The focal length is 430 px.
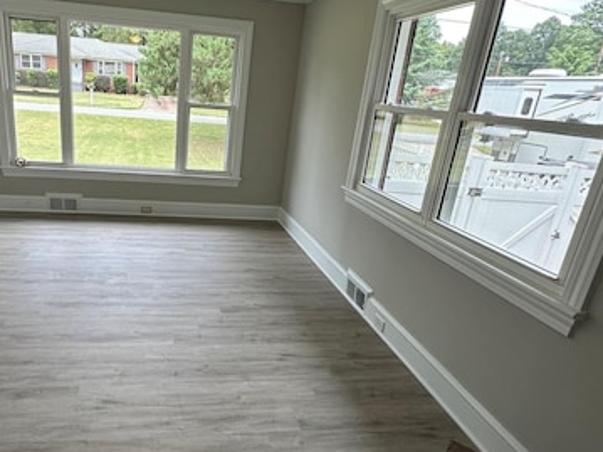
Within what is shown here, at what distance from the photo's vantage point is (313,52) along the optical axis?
15.3 feet

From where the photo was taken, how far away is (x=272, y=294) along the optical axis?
11.5 ft

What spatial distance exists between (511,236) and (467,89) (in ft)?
2.79

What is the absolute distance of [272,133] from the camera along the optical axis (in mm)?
5226

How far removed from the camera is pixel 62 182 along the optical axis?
4497 millimetres

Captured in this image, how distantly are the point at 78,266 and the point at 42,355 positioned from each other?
4.21 ft

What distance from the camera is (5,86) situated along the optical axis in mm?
4031

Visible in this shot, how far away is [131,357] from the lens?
7.76ft

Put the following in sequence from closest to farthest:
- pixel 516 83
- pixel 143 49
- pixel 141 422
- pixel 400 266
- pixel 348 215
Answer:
pixel 141 422
pixel 516 83
pixel 400 266
pixel 348 215
pixel 143 49

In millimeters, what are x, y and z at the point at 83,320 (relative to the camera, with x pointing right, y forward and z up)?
(-1485, 2620, -639)

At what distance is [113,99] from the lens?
4521mm

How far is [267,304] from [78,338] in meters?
1.44

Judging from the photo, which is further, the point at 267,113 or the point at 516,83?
the point at 267,113

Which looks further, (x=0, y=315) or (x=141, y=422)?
(x=0, y=315)

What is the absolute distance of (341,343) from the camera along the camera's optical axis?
298cm

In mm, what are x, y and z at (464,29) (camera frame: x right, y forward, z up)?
(881, 2728, 1121)

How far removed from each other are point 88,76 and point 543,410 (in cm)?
475

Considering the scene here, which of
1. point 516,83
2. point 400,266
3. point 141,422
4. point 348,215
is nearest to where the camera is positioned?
point 141,422

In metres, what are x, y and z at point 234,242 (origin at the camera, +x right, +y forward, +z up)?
(-0.76, 4.53, -0.19)

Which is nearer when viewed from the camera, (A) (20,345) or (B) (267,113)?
(A) (20,345)

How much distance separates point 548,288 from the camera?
6.71 ft

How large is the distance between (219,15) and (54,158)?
2448 mm

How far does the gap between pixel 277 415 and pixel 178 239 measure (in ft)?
8.55
